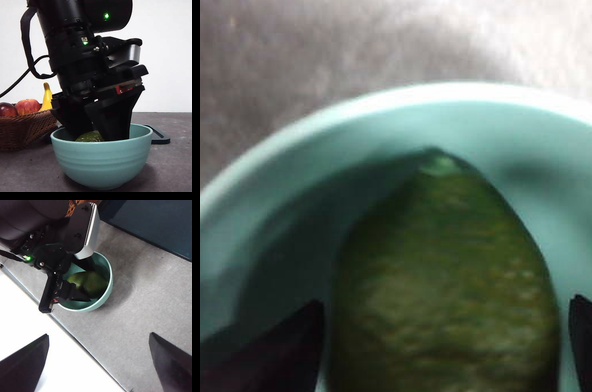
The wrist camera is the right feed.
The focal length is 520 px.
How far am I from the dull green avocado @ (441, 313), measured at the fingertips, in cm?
2.9 centimeters
